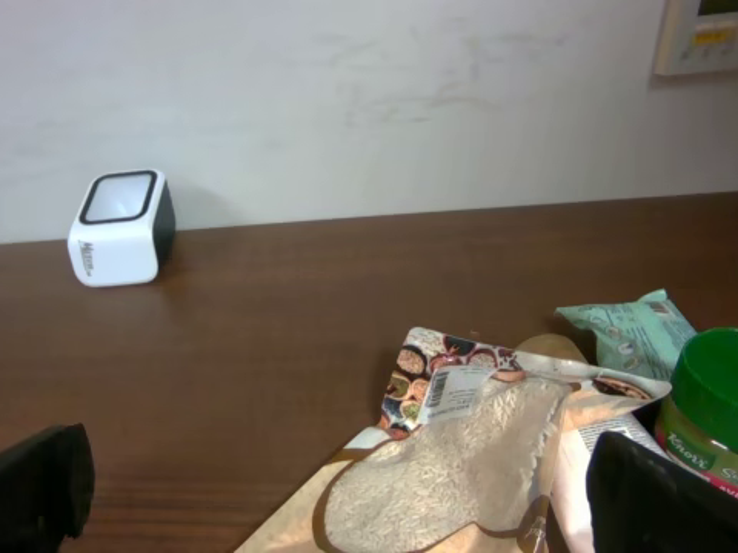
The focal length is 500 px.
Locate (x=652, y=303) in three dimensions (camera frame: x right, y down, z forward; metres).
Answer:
(0.204, 0.020, 0.378)

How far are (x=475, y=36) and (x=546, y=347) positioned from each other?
0.368 m

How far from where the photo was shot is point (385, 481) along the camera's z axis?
0.844 feet

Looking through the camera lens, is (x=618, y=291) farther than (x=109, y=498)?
Yes

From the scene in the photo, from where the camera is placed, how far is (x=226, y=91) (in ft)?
1.794

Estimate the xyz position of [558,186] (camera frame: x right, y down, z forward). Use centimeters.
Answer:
(22.6, -10.8, 61.6)

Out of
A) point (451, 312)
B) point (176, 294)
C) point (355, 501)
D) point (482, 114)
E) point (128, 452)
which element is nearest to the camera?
point (355, 501)

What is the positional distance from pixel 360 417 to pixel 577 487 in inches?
5.63

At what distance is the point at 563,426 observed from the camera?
0.740 ft

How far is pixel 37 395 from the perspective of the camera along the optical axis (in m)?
0.362

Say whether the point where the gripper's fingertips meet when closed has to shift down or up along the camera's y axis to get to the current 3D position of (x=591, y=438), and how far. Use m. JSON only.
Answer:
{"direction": "down", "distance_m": 0.037}

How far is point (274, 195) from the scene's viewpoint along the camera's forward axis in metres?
0.609

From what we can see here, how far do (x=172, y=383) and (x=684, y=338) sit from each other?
35.7 centimetres

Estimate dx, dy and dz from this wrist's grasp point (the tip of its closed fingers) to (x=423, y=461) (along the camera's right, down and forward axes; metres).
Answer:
(0.036, 0.063, 0.170)

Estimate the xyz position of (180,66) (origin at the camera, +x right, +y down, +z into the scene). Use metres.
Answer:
(-0.208, -0.232, 0.532)

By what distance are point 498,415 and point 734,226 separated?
0.446 m

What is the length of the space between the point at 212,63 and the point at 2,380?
0.375 m

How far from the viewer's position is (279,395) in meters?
0.354

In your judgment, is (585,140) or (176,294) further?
(585,140)

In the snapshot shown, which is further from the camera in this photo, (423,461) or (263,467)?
(263,467)

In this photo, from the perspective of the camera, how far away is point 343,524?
241 millimetres

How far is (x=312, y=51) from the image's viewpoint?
1.743ft

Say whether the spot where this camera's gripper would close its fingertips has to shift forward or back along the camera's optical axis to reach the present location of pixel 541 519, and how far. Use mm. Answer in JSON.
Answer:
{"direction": "forward", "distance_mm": 99}

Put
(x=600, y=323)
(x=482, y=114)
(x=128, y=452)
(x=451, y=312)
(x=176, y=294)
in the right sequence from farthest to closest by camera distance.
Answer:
(x=482, y=114)
(x=176, y=294)
(x=451, y=312)
(x=600, y=323)
(x=128, y=452)

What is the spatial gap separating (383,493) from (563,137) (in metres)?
0.480

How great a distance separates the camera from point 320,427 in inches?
12.83

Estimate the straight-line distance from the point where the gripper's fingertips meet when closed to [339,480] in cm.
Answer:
19.1
